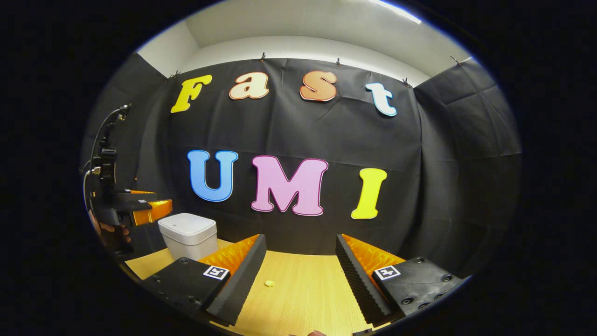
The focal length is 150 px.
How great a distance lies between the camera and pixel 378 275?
0.185ft

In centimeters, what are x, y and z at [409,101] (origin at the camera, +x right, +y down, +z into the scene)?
(71.5, -53.3, 67.1)

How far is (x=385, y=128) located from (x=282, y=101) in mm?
567

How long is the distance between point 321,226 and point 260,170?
0.442 m

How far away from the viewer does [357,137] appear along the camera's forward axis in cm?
67.6

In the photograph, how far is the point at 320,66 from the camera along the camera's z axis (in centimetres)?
70.8

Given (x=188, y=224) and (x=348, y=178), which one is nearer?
(x=188, y=224)

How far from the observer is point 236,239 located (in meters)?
0.759

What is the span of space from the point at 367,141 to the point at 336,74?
0.515 meters

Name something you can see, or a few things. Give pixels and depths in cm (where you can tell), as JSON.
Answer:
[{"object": "desk", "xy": [303, 298]}, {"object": "bin", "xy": [189, 235], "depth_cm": 35.3}, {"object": "wall", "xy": [419, 154], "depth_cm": 65.7}]

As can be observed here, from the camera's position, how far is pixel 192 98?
699 mm

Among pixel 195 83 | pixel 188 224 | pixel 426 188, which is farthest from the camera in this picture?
pixel 195 83

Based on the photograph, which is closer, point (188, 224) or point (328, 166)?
point (188, 224)

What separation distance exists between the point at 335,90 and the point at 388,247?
109.6cm

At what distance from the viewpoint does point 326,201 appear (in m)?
0.692

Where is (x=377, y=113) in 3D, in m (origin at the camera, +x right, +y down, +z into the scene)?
(0.419, -0.363, 0.671)

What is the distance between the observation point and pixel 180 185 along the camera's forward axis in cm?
72.4

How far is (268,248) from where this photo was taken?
757 millimetres
